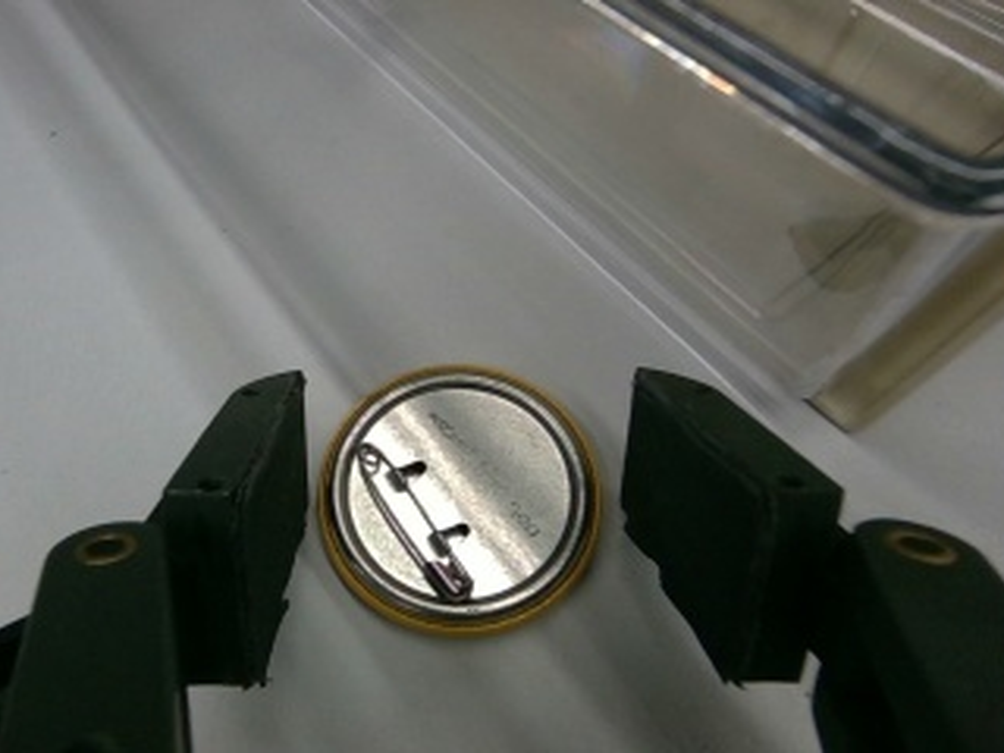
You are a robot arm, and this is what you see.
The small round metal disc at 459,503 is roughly 4.3 cm across.
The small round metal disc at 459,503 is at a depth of 10.5 cm.
